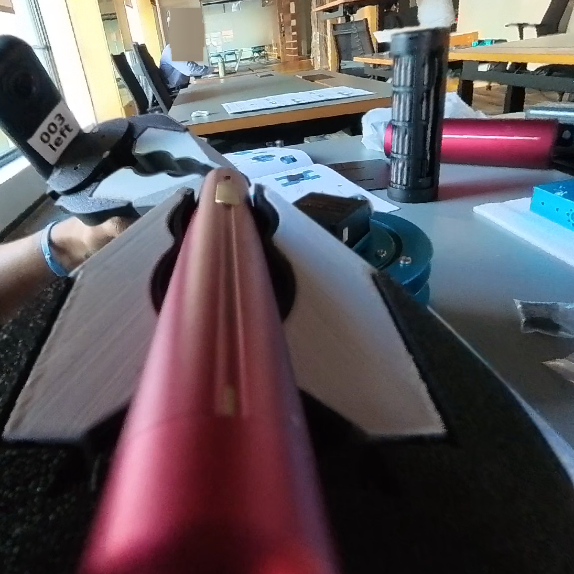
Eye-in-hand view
As far as I can tell, the white foam sheet at x=543, y=236 is 0.405 m from the camera.
In terms of distance to the camera, between the surface at x=547, y=547 and the surface at x=255, y=221 the larger belongs to the surface at x=255, y=221.
The camera's distance to the surface at x=469, y=426 comes out to 0.072 m.
The distance from the camera to the surface at x=36, y=35 exceeds that to the surface at x=237, y=337 by 3.604 m.
The actual distance between the white foam sheet at x=543, y=236 and the surface at x=547, y=278 is close to 0.071 m.
Relative to the camera, the surface at x=180, y=285 sits at a depth of 0.081 m.
The camera's distance to the surface at x=547, y=278 comes out to 0.353 m.
